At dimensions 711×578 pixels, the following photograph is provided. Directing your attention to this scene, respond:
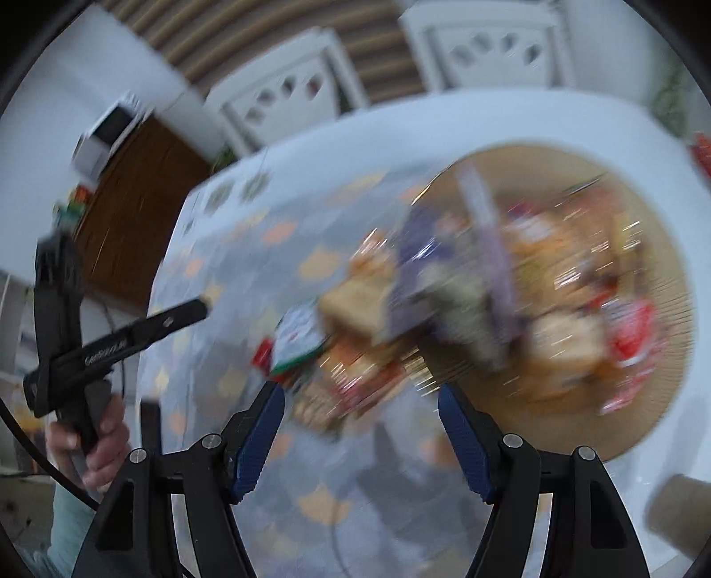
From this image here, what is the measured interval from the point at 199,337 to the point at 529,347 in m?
0.405

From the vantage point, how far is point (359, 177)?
0.346m

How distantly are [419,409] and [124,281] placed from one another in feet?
4.649

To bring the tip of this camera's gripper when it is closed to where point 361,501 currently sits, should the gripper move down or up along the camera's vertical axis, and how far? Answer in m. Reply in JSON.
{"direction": "down", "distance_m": 0.141}

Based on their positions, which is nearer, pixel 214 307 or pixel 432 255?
pixel 432 255

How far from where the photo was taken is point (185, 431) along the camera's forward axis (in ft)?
1.063

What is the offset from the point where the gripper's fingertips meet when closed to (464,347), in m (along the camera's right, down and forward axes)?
(0.072, -0.014, 0.048)

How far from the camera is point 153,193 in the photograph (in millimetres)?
1086

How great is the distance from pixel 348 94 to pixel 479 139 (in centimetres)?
37.1

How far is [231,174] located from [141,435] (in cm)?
57.6

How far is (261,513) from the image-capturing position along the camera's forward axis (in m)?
0.245

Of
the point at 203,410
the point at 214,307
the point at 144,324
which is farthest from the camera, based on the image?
the point at 214,307

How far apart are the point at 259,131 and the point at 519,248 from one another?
0.694m

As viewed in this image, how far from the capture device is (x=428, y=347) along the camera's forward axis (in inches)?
7.18

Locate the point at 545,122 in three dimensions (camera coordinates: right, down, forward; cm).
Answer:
(28.7, -29.0, 26.3)

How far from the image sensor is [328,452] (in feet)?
0.799

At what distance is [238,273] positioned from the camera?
36.5 cm

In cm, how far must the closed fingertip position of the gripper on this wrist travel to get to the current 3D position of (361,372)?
9.4

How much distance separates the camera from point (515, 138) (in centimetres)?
27.6

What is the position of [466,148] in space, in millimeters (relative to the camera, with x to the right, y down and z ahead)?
(148, -221, 298)

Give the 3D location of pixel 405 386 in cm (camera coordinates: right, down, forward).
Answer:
(4.4, 6.5, 23.6)

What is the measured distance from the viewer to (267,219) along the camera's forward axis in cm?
38.5

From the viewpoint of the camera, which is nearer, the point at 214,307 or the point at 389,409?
the point at 389,409

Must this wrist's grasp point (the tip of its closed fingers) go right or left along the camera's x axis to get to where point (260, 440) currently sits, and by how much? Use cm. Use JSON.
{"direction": "left", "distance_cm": 3.5}

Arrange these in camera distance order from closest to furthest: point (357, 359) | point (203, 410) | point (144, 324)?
point (144, 324), point (357, 359), point (203, 410)

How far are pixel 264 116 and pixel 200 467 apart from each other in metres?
0.741
